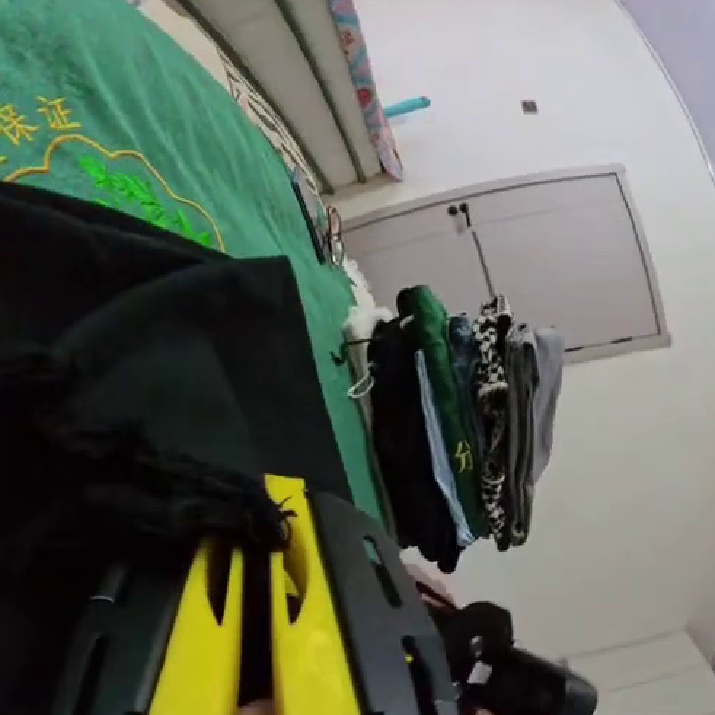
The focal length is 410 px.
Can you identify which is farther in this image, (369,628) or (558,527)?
(558,527)

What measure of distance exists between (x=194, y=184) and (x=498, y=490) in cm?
67.1

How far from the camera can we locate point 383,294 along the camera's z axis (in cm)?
252.6

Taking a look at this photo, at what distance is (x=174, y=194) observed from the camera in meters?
0.289

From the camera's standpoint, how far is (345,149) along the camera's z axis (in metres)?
2.069

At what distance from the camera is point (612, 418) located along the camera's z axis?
8.162 feet

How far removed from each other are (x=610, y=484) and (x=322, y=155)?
2622mm

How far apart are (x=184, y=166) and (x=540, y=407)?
0.767 meters

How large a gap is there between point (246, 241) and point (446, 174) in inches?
94.07

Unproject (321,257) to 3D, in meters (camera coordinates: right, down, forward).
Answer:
(-0.064, -0.196, 0.808)

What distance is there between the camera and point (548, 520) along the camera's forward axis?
2.528m

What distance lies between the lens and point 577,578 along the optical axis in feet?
8.251

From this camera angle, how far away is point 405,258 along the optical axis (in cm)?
252.5

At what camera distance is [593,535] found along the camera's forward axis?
2.519 meters

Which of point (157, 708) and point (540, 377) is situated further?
point (540, 377)

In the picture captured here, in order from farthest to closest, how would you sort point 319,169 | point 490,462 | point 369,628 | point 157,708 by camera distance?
point 319,169 → point 490,462 → point 369,628 → point 157,708

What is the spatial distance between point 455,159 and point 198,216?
2528 mm

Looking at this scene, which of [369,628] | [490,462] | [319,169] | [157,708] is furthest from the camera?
[319,169]

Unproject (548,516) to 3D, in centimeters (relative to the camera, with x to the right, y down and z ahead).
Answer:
(132.6, 95.9, 252.6)

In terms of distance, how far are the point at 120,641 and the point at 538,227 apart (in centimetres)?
278.2

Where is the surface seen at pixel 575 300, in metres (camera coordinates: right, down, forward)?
(1.332, -0.412, 2.445)

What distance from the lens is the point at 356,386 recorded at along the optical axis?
0.770 m

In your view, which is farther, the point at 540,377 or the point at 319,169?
the point at 319,169
